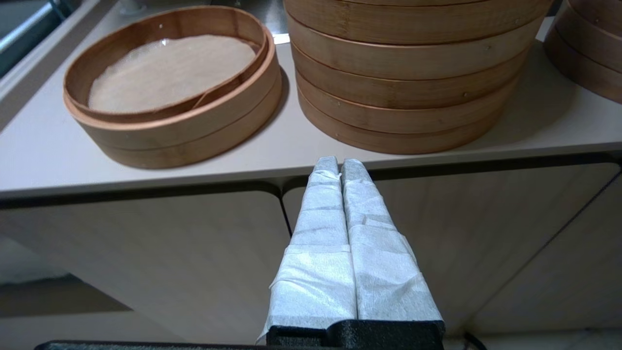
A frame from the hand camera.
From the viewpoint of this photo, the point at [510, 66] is 29.2 cm away.
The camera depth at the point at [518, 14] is 24.7 cm.
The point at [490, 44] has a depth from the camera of 26.0 cm.
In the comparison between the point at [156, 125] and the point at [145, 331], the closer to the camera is the point at [156, 125].
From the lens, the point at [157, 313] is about 77.8 cm away.
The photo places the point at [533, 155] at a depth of 34.4 cm.
